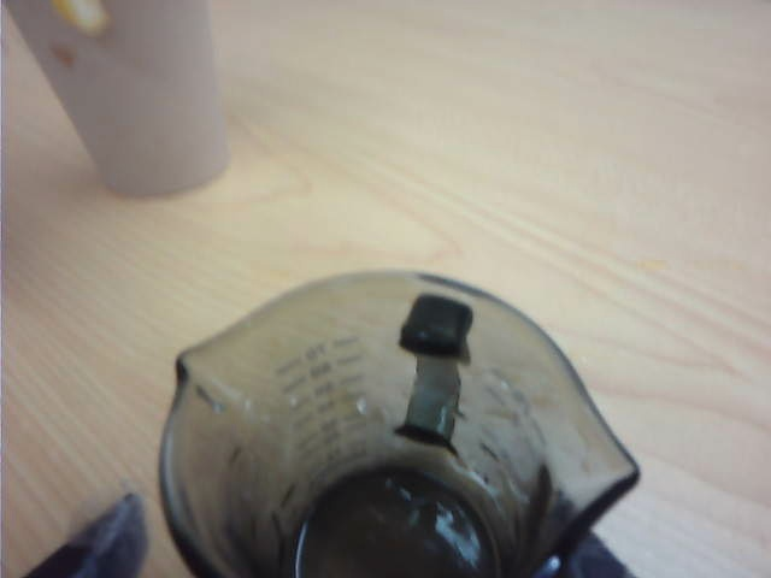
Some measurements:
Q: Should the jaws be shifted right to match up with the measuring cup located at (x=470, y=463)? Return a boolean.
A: true
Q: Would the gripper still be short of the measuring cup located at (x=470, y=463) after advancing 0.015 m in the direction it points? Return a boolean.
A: true
